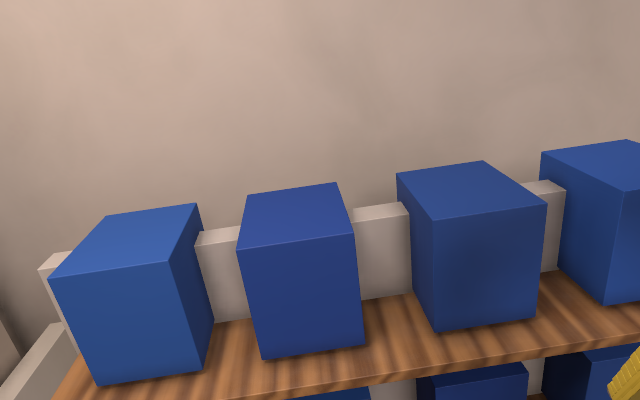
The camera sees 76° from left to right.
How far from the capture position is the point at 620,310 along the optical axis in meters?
0.708

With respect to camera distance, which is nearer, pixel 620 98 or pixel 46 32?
pixel 46 32

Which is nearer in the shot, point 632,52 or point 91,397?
point 91,397

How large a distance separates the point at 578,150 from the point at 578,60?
1.402 feet

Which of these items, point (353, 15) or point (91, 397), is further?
point (353, 15)

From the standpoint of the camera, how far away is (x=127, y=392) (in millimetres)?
676

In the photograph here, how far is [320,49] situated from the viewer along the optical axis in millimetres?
1015

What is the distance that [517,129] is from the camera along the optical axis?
3.743ft

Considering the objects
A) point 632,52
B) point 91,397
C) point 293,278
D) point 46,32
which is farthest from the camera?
point 632,52

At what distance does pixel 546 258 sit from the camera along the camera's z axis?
819mm

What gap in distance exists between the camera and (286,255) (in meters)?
0.616

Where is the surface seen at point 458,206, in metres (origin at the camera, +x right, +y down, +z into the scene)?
(0.220, 0.010, 0.645)

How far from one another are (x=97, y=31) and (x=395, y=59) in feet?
2.372

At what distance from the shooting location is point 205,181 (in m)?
1.123

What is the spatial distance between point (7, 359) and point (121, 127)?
64.3 centimetres

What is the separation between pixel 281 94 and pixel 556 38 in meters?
0.727

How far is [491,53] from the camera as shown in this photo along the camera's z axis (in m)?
1.054

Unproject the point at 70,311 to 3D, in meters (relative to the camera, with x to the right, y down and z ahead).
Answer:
(-0.382, 0.171, 0.622)

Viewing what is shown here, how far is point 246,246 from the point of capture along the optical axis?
0.611 m

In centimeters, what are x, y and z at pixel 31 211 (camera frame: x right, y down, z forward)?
(-79.1, 3.2, 111.4)

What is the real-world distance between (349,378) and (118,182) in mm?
820

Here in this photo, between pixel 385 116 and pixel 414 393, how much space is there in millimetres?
690

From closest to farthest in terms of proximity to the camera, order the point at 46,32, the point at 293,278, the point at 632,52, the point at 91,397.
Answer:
the point at 293,278 → the point at 91,397 → the point at 46,32 → the point at 632,52
